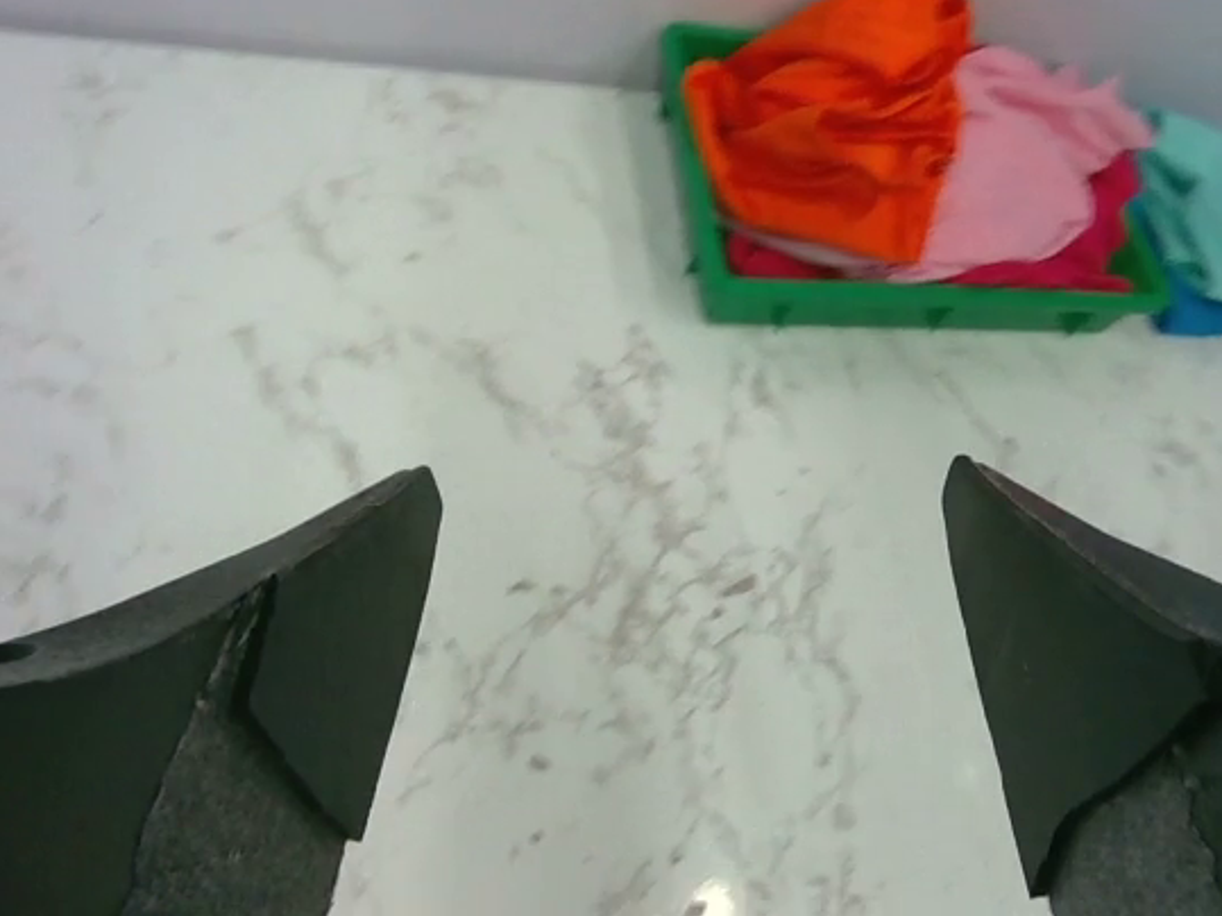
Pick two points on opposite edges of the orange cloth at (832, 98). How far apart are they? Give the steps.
True size ≈ 18.3 cm
Edge pixels: (696, 63), (955, 130)
Size in the image = √((955 - 696)² + (130 - 63)²) = 268 px
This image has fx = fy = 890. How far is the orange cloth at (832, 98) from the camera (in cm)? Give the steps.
Depth = focal length × true size / size in the image = 890 × 18.3 / 268 = 60.8 cm
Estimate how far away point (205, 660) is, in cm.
7.9
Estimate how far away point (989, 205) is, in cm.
61.9
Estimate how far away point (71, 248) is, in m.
0.510
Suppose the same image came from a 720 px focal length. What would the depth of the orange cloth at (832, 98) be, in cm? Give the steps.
Depth = focal length × true size / size in the image = 720 × 18.3 / 268 = 49.2 cm
